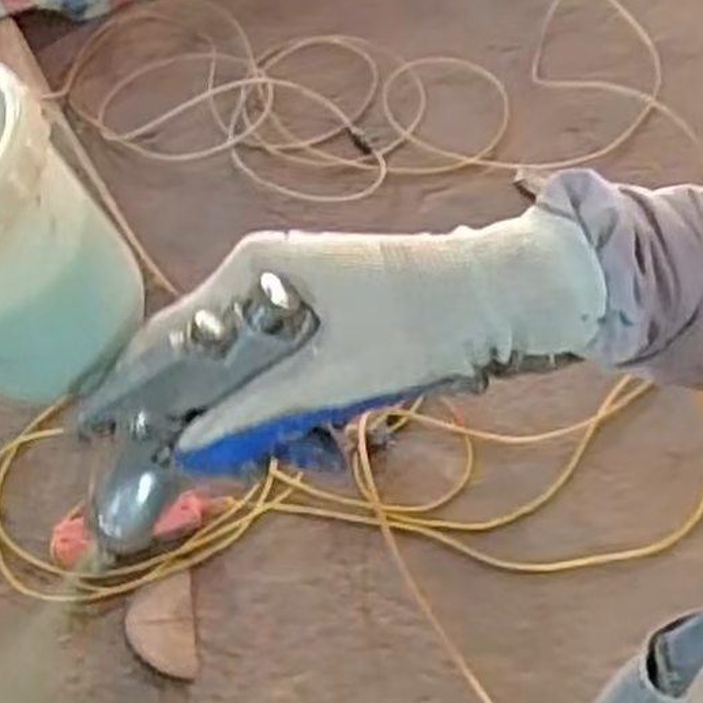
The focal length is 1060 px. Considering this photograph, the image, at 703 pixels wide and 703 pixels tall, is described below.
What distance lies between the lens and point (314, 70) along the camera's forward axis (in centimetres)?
209.7

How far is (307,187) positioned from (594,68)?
687 millimetres

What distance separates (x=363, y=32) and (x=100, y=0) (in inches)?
22.94

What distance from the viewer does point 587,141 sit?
205.8 cm

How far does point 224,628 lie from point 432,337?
3.822 feet

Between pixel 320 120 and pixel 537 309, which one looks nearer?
pixel 537 309

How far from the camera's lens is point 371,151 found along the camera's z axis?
6.550 feet

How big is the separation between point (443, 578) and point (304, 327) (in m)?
1.195

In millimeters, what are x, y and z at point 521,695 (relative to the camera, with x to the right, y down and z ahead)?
(206, 422, 1389)

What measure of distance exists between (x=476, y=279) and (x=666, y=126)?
1.838 m

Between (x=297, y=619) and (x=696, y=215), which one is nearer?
(x=696, y=215)

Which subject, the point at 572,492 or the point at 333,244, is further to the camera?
the point at 572,492

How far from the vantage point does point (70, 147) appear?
1.945 m

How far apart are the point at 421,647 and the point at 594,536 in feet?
1.052

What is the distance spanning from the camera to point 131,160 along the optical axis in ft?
6.383

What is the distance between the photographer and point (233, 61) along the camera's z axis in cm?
212.6

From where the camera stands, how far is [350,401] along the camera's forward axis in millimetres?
355

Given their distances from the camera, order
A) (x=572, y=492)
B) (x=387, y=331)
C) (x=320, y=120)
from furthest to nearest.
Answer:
(x=320, y=120)
(x=572, y=492)
(x=387, y=331)

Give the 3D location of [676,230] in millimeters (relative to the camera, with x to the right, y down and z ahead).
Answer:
(112, -43, 375)

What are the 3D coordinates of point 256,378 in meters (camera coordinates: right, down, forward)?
(-0.033, 0.009, 0.365)

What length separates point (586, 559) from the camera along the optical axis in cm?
153.5

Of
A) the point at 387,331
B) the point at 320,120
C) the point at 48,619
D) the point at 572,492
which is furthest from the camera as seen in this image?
the point at 320,120

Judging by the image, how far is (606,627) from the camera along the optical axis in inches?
58.45
